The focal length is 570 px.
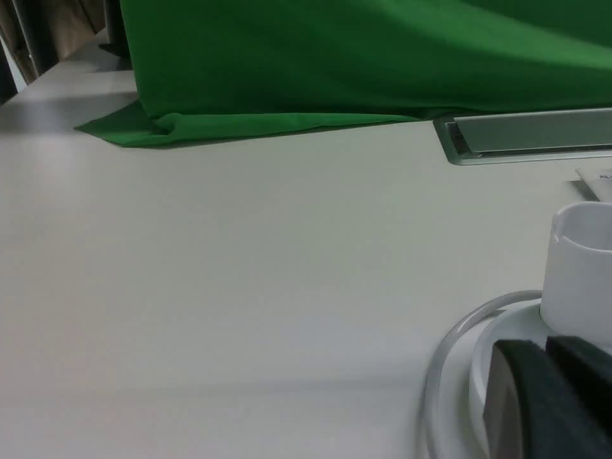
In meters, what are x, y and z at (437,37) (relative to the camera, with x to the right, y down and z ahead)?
(0.127, -0.187, 0.561)

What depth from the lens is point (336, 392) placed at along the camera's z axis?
1.019 ft

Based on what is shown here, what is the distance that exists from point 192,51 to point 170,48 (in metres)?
0.021

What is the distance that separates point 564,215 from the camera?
260 mm

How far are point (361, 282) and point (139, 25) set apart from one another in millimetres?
357

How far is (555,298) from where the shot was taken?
0.867 feet

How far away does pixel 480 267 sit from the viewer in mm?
385

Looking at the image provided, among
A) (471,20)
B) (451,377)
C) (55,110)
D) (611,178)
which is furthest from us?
(55,110)

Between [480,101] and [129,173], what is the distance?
14.26 inches

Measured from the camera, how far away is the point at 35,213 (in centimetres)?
51.9

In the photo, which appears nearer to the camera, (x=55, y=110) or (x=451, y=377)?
(x=451, y=377)

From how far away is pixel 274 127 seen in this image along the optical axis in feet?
1.990

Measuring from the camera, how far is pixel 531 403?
9.2cm

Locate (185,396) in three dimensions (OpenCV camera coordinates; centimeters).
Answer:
(-6.7, 9.3, 32.1)

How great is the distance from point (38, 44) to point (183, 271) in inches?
26.40

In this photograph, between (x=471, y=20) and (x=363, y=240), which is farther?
(x=471, y=20)

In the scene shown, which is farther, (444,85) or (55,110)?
(55,110)

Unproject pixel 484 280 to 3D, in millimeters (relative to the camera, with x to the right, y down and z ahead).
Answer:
(117, 34, 373)

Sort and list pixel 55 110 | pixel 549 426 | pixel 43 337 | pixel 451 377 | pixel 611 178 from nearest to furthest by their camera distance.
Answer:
pixel 549 426
pixel 451 377
pixel 43 337
pixel 611 178
pixel 55 110

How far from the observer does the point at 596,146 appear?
1.650 ft

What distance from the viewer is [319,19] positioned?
56.2 centimetres

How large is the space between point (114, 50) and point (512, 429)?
2.966ft

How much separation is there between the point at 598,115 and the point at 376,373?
387 millimetres
